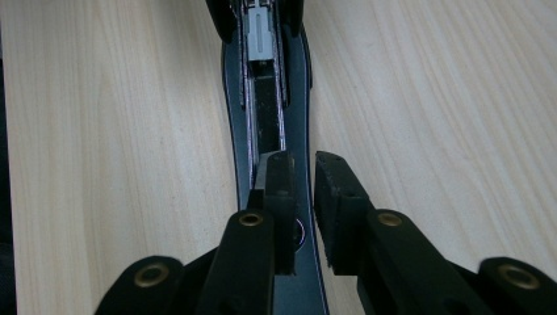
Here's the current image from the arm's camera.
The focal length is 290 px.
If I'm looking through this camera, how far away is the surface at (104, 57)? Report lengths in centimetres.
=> Depth: 19.1 centimetres.
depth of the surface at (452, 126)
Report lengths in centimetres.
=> Around 16.6 centimetres.
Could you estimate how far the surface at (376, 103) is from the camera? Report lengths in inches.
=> Estimated at 6.8 inches.
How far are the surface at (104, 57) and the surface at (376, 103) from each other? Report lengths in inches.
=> Looks like 7.1 inches.
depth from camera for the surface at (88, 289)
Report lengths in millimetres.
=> It's about 160 millimetres away.
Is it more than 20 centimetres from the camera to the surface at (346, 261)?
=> no
